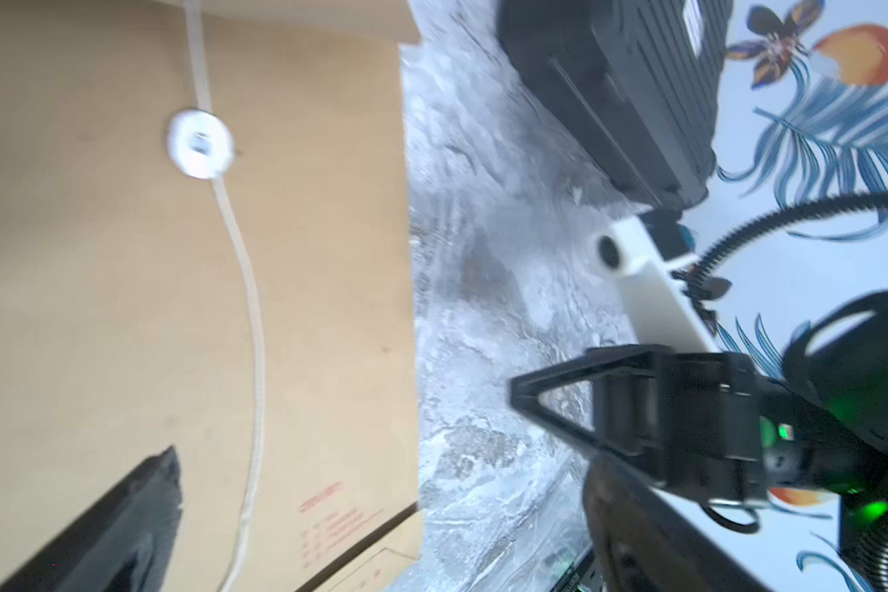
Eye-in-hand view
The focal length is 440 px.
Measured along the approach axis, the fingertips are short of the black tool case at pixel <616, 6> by 0.243 m.
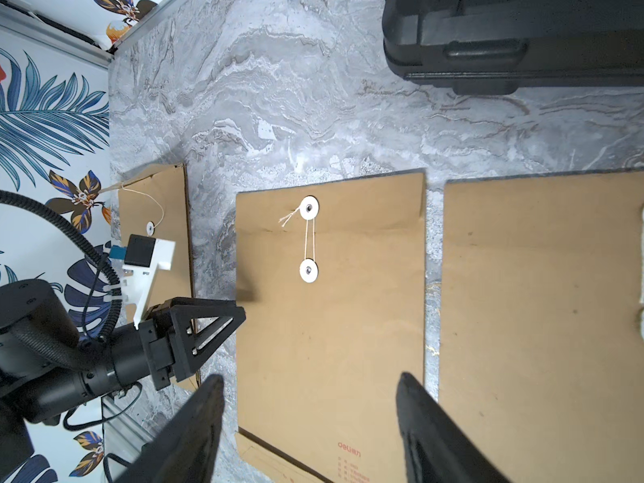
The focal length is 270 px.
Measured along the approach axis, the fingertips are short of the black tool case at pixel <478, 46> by 0.126 m.
